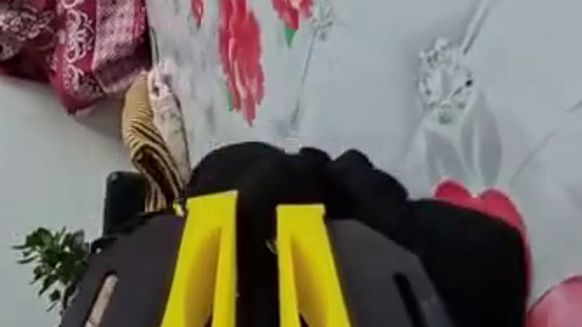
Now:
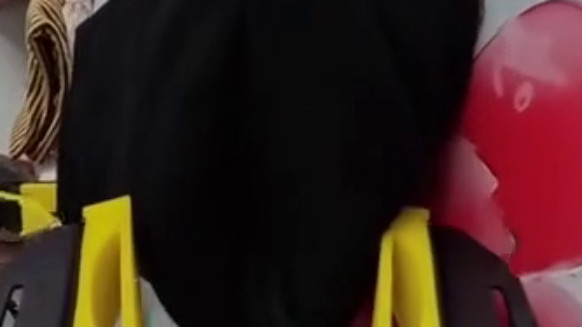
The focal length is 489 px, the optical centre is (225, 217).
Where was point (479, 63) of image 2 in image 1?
[533, 317]
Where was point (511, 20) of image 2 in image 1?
[556, 285]
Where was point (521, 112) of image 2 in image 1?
out of view
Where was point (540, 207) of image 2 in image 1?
out of view
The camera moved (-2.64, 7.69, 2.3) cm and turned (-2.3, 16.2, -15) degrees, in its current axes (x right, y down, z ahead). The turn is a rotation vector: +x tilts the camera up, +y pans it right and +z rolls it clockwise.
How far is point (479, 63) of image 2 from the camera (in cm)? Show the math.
In image 1: (533, 317)
Lens distortion: too large to triangulate
Depth ~ 11.1 cm
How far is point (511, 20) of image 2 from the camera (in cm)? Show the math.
In image 1: (556, 285)
Lens distortion: too large to triangulate
Depth ~ 10.2 cm
